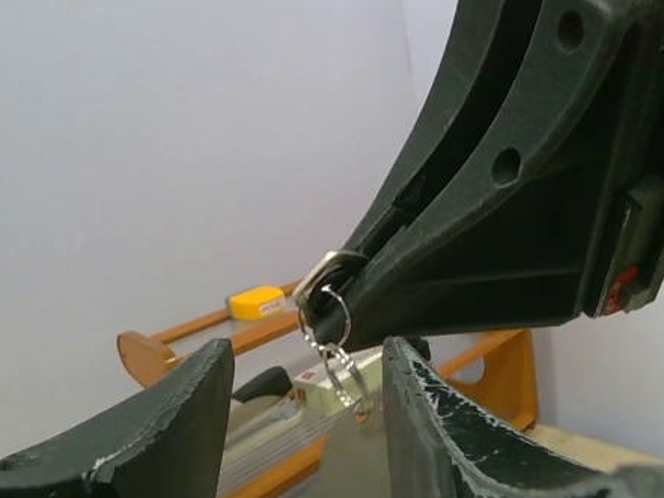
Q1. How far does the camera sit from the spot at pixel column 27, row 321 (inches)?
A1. About 22.8 inches from the camera.

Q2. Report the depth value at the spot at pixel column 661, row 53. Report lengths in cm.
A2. I'd estimate 11.6 centimeters.

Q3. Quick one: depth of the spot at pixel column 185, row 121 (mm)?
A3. Depth: 671 millimeters.

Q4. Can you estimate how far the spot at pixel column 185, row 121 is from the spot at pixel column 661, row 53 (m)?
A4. About 0.611 meters apart.

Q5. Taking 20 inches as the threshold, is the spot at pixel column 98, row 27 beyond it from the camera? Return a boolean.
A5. true

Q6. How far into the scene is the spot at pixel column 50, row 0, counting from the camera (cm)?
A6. 57.4 centimeters from the camera.

